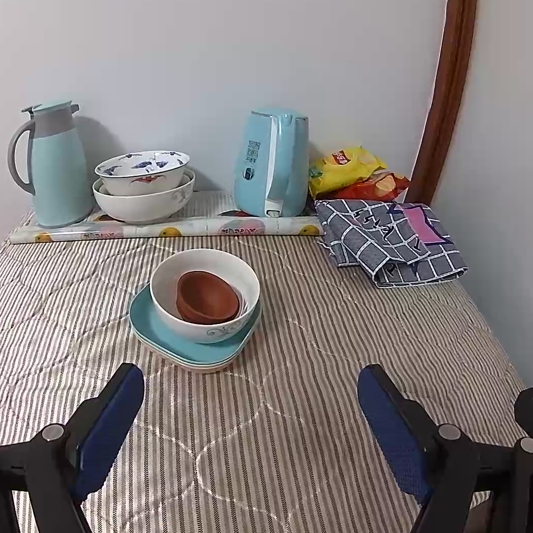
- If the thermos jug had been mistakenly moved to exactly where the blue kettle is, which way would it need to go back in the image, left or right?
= left
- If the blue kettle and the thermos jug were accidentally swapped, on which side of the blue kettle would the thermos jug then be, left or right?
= right
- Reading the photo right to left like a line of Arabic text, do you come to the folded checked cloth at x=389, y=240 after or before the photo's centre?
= before
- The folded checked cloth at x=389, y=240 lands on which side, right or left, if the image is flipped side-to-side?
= left
